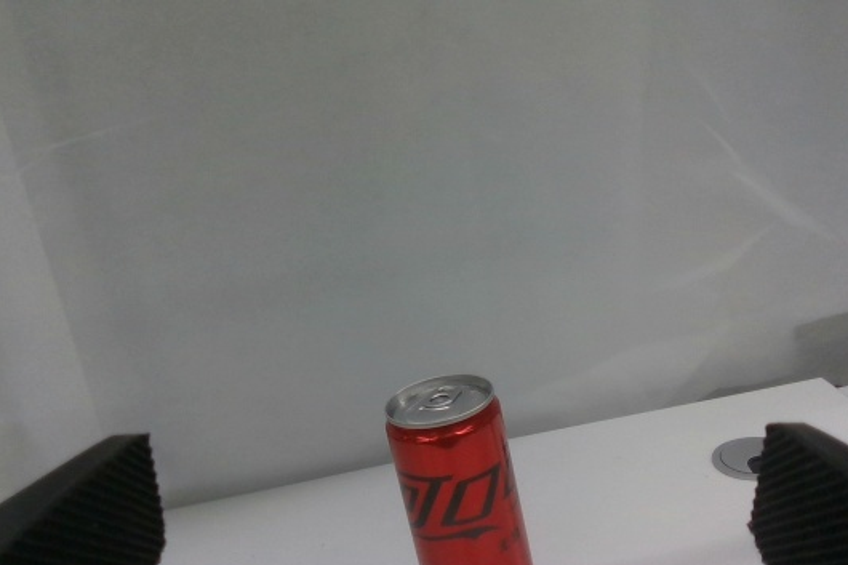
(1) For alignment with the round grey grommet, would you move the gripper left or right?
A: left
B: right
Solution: B
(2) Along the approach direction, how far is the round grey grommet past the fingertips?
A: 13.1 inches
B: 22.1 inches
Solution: A
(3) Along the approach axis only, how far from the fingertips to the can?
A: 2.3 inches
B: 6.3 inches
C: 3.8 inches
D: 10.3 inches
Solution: B
